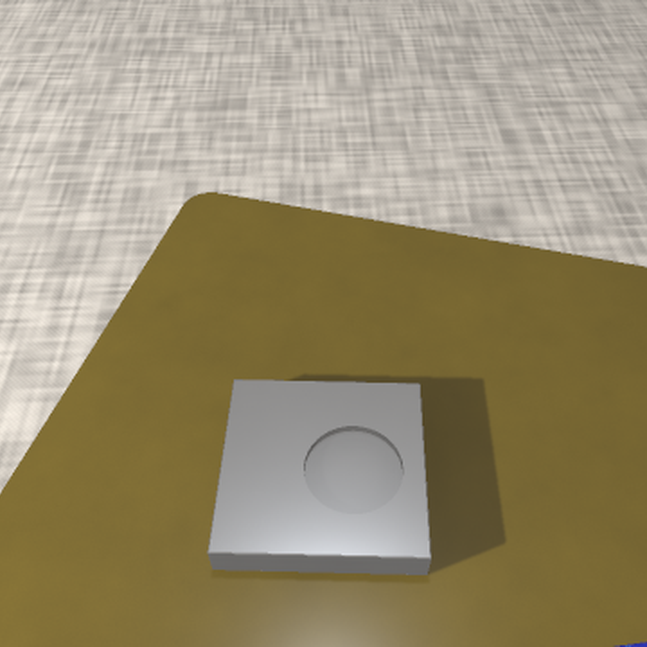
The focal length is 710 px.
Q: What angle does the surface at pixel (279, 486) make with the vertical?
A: about 90°
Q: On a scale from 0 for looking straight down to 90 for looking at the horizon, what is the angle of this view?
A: about 41°
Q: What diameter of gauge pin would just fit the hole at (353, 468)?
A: about 4.3 cm
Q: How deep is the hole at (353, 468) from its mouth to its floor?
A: about 0.4 cm
